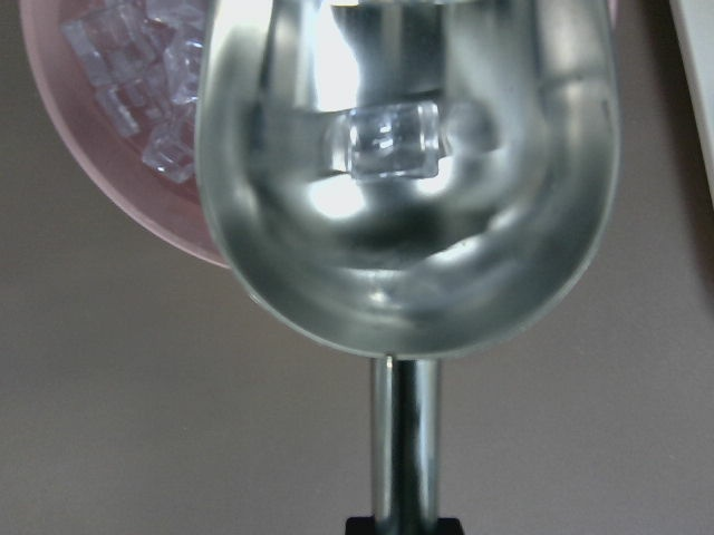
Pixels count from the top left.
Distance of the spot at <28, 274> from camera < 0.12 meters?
nope
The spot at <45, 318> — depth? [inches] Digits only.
10.3
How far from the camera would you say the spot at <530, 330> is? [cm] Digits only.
26.9
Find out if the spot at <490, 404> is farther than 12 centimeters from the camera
yep
